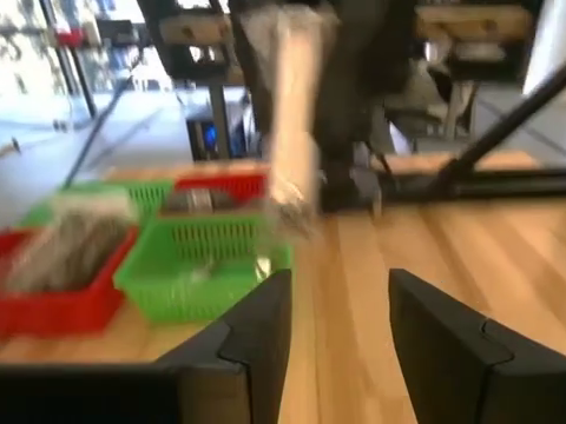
The picture puts the spot at 339,252 at a depth of 17 inches.
Between the spot at 143,219 and the spot at 140,150, the one lying at greater depth is the spot at 140,150.
The Euclidean distance from the spot at 339,252 to the spot at 354,214 measures 4 inches.
The spot at 206,260 lies at roughly 17 inches from the camera.
Of the spot at 354,214 and the spot at 51,146, the one farther from the camera is the spot at 51,146.
The spot at 77,26 has a depth from the camera of 156 inches.
From the spot at 143,219 to the spot at 206,260 it is 3 inches.
